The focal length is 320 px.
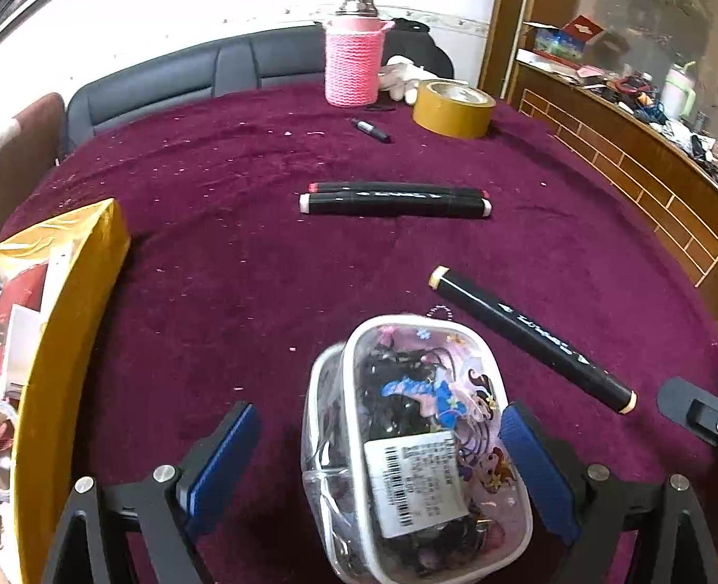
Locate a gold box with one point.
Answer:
(63, 359)

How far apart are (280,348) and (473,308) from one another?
0.109m

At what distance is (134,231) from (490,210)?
0.993 feet

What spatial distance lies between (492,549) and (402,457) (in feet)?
0.159

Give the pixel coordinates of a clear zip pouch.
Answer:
(413, 455)

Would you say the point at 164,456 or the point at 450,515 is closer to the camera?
the point at 450,515

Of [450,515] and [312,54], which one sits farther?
[312,54]

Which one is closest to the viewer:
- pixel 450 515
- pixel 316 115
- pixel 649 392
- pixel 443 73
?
pixel 450 515

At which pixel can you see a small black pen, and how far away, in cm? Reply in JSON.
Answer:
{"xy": [373, 130], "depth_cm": 34.2}

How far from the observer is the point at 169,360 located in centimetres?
15.3

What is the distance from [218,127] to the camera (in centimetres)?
37.3

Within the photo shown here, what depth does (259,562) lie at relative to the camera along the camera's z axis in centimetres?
9.2

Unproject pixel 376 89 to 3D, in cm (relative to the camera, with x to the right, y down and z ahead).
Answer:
(2.2, -30.8, 42.1)

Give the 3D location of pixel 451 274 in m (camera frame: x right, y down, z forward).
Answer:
(0.054, -0.011, 0.184)

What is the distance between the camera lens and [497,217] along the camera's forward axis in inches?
9.85

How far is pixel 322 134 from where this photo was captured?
0.346m

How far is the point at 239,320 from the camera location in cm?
17.3

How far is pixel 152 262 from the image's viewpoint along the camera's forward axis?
0.665ft

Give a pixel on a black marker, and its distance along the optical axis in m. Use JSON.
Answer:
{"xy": [533, 338], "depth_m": 0.157}

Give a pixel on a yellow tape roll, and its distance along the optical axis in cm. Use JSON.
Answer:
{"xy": [454, 108], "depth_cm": 34.2}

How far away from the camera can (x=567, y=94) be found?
0.785 m

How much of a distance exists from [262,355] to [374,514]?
0.102m

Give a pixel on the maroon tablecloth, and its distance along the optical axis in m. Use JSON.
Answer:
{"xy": [225, 254], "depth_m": 0.208}
